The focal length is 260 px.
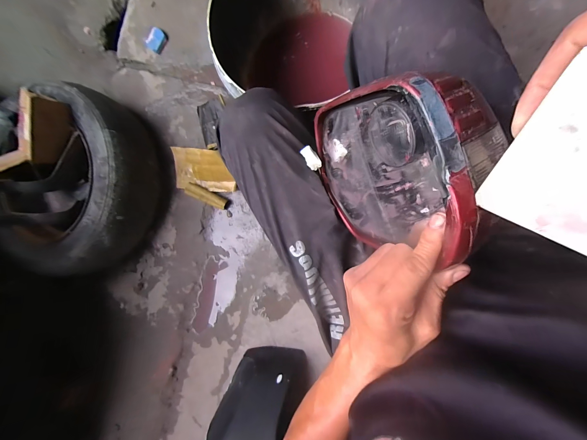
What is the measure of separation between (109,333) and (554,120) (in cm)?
132.8

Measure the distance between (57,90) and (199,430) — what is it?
1.164 meters

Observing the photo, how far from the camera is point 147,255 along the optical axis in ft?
2.914

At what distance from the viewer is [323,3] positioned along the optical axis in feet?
1.748

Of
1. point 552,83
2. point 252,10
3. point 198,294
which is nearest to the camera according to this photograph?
point 552,83

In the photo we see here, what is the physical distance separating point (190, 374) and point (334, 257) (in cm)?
82.2

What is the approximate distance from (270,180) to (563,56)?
26.7 centimetres

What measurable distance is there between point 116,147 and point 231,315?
600 millimetres

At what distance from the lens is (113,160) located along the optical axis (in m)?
0.692

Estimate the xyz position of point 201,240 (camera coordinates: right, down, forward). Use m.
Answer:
(-0.304, 0.069, 0.849)

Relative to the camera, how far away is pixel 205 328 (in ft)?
2.831

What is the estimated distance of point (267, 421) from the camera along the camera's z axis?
0.660 m

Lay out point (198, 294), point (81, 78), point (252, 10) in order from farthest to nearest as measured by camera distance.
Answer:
point (81, 78), point (198, 294), point (252, 10)

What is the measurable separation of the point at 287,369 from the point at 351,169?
2.172 feet

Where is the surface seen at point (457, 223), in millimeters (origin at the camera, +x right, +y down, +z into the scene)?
(113, 2, 176)

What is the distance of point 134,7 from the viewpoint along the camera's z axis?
2.942 ft

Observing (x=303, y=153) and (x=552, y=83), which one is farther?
(x=303, y=153)

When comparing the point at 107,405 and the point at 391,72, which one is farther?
the point at 107,405

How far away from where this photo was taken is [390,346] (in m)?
0.213

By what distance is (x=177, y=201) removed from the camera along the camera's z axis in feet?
2.781

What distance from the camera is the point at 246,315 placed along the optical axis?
83.3 centimetres

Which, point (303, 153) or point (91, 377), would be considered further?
point (91, 377)

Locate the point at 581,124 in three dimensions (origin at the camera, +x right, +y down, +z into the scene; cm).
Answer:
(13.5, -4.5, 12.1)
